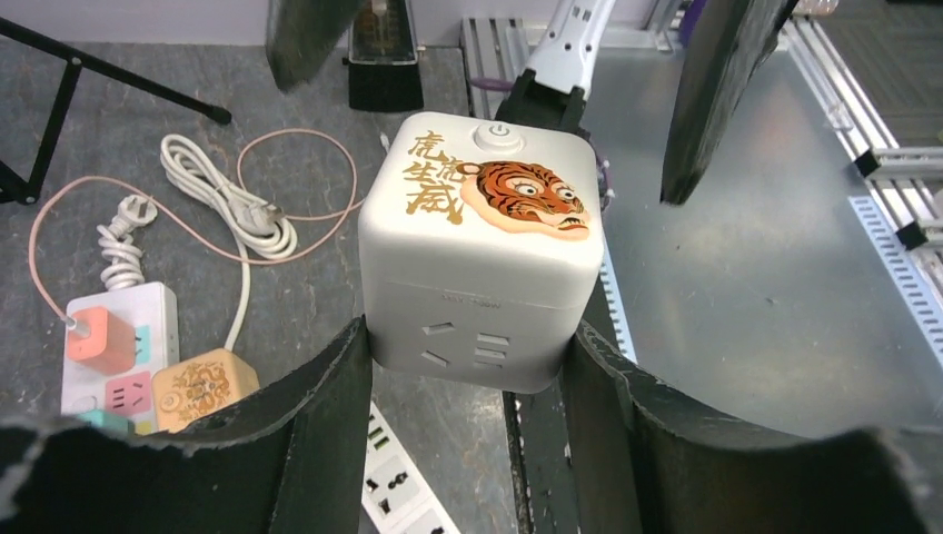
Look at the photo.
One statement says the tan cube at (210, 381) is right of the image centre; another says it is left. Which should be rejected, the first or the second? The first.
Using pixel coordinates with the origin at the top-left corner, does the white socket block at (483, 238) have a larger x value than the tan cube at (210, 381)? Yes.
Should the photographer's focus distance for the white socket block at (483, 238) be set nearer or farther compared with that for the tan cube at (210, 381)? Nearer.
